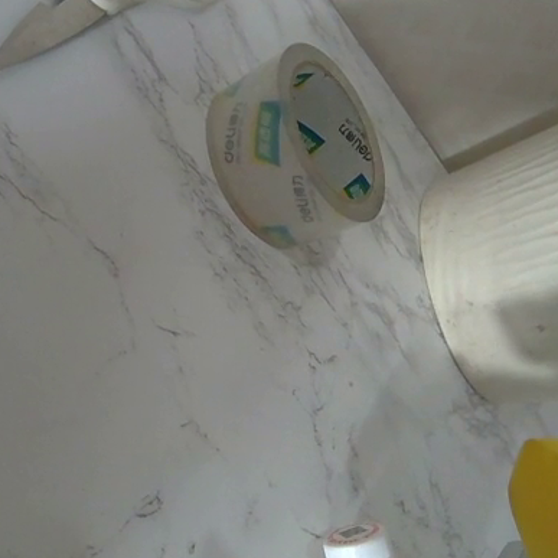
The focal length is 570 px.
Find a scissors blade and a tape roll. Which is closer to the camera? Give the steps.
Scissors blade: at (52, 23), depth ≈ 23.3 cm
Tape roll: at (291, 139), depth ≈ 26.7 cm
Comparison: 23.3 < 26.7
Answer: scissors blade
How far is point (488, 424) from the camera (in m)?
0.49
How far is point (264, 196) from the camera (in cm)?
28.8
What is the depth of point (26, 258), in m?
0.20
